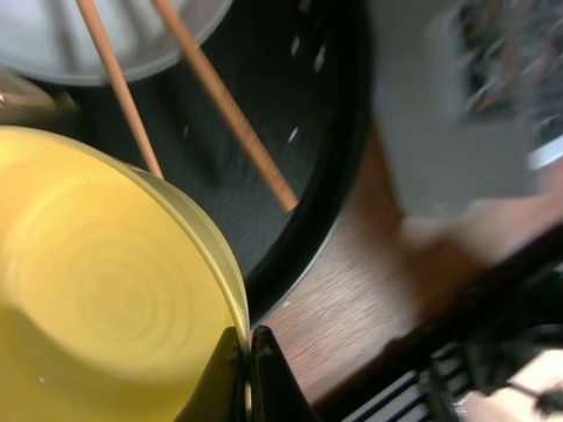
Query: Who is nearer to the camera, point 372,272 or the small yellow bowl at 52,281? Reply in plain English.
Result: Of the two, point 372,272 and the small yellow bowl at 52,281, the one nearest the camera is the small yellow bowl at 52,281.
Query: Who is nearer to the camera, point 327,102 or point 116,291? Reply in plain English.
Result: Of the two, point 327,102 and point 116,291, the one nearest the camera is point 116,291.
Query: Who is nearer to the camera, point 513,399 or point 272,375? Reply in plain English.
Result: Of the two, point 513,399 and point 272,375, the one nearest the camera is point 272,375.
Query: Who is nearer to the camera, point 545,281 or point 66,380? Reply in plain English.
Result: Of the two, point 545,281 and point 66,380, the one nearest the camera is point 66,380.
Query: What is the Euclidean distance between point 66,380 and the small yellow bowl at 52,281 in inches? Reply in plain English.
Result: The straight-line distance between point 66,380 and the small yellow bowl at 52,281 is 1.4 inches.
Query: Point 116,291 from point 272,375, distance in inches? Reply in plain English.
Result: The vector from point 116,291 to point 272,375 has a length of 3.3 inches.
